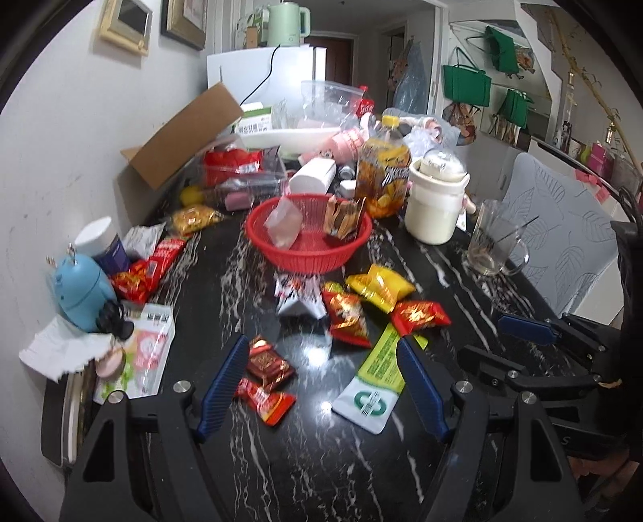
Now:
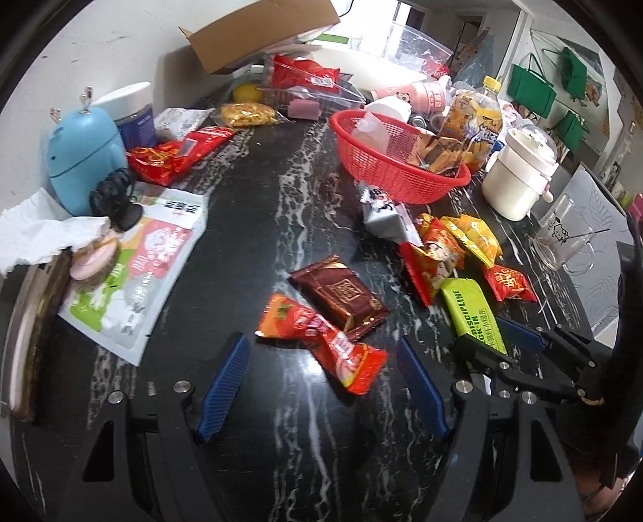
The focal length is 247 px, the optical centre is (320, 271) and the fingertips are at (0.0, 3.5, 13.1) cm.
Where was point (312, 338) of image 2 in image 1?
[243, 394]
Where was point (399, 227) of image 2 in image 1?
[304, 307]
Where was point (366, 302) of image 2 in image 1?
[277, 366]
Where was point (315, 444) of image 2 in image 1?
[255, 457]
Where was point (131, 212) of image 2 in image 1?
[126, 327]
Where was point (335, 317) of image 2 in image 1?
[257, 379]
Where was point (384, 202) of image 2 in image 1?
[290, 290]
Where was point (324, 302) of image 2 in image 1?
[250, 371]
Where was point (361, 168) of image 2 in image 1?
[275, 259]
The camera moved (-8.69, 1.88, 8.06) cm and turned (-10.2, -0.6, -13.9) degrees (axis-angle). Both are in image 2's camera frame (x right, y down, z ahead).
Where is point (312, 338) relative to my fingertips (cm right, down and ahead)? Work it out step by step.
Same point in image 1: (243, 394)
Lens distortion: too large to triangulate
Depth ≈ 14.0 cm
Right of the camera = (x − centre x) × depth / focal length = (312 − 320) × 14.0 / 247 = -0.5 cm
Down from the camera = (y − centre y) × depth / focal length = (338 − 271) × 14.0 / 247 = 3.8 cm
From the fingertips = (right, down, depth) − fingertips = (-0.5, 3.8, 14.0) − (0.0, 3.5, 13.1) = (-0.5, 0.3, 0.9) cm
If I closed now, would that point be between the fingertips? maybe
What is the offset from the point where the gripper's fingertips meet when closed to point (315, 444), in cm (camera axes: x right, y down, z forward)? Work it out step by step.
Same point in image 1: (255, 457)
Lens distortion: too large to triangulate
Depth ≈ 11.2 cm
Right of the camera ≈ -0.3 cm
Down from the camera ≈ 9.5 cm
From the fingertips = (right, down, depth) − fingertips = (-0.3, 9.5, 11.2) − (0.0, 3.5, 13.1) = (-0.3, 6.0, -1.9) cm
If I closed now, would that point be between the fingertips? no
